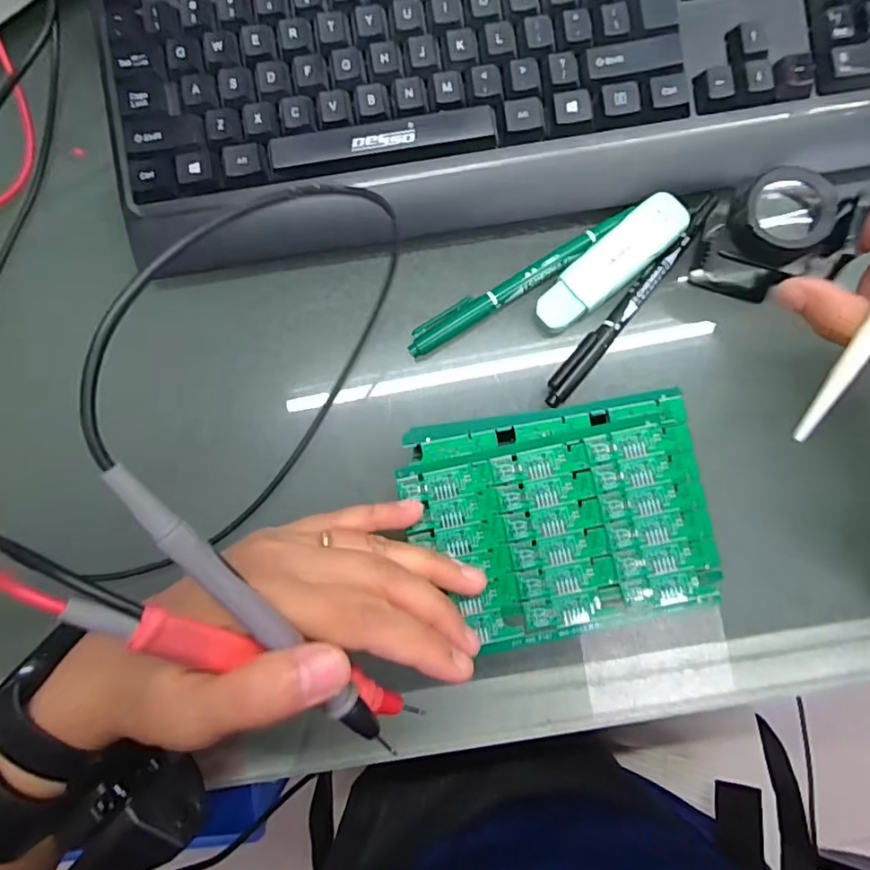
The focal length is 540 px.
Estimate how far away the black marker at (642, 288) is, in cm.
27.7
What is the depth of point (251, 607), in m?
0.167
